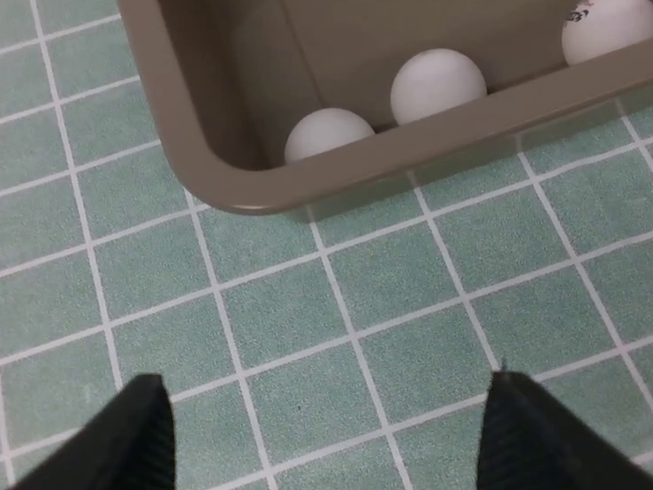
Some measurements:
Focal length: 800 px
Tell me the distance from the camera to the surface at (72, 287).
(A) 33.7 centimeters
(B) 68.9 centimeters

(A)

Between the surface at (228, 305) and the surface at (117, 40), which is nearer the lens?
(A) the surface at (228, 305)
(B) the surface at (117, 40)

(A)

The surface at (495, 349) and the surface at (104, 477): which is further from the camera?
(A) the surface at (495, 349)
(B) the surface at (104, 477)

(A)

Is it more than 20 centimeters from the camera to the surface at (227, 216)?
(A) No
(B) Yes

(B)

